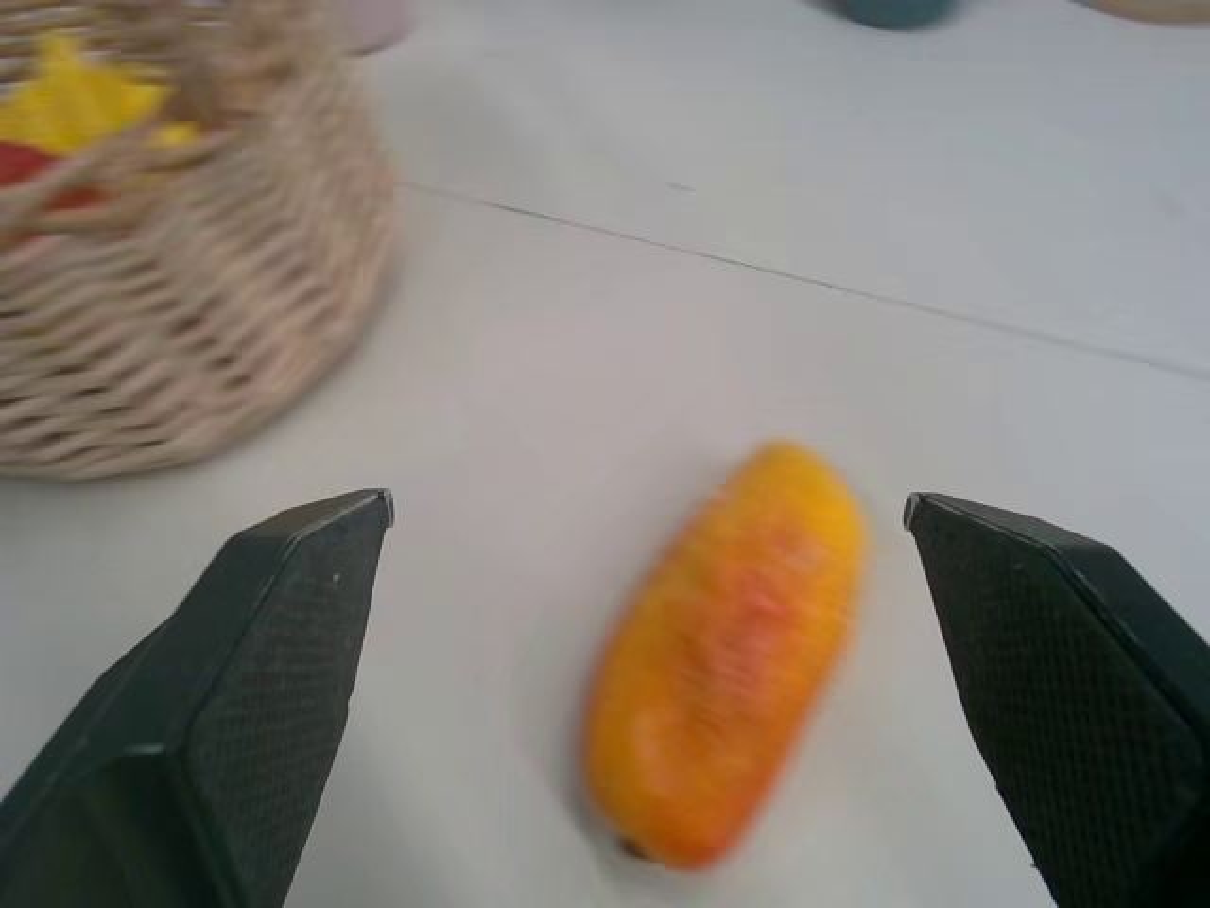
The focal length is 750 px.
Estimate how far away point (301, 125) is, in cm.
22.4
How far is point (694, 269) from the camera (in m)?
0.316
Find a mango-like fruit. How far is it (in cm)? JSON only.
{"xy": [725, 647], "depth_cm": 17.7}
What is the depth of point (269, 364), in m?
0.243
